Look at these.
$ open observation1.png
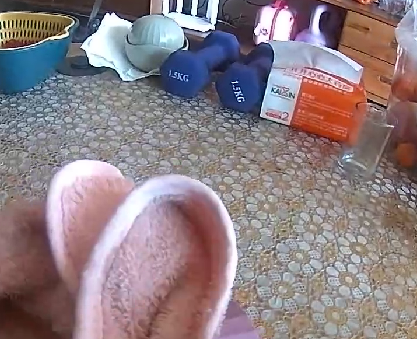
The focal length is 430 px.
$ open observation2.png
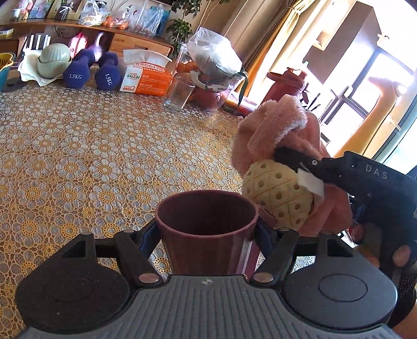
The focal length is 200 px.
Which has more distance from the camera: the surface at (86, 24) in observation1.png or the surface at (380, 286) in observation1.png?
the surface at (86, 24) in observation1.png

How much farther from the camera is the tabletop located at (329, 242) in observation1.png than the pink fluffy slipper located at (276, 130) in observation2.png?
23.4 cm

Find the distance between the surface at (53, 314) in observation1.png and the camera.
10.3 cm

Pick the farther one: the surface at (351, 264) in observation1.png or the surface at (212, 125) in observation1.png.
the surface at (212, 125) in observation1.png

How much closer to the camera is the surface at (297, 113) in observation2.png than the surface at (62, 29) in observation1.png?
45.1 cm

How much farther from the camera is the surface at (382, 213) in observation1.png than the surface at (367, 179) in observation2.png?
32.9 cm

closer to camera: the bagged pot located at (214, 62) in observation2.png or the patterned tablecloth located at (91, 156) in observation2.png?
the patterned tablecloth

